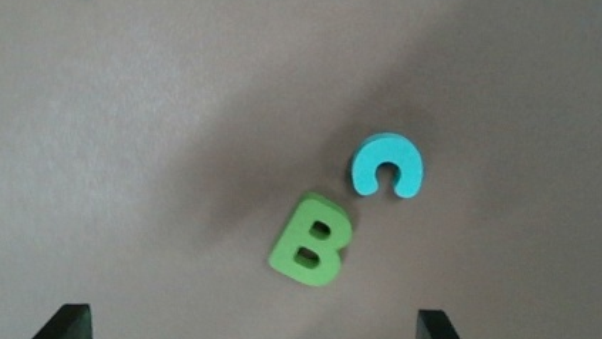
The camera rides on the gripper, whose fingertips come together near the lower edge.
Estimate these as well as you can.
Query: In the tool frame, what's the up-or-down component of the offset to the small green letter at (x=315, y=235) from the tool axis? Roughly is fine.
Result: Up by 2 centimeters
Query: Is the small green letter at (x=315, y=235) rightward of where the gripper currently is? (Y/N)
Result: Y
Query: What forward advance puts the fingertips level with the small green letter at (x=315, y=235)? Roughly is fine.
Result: 4 centimeters
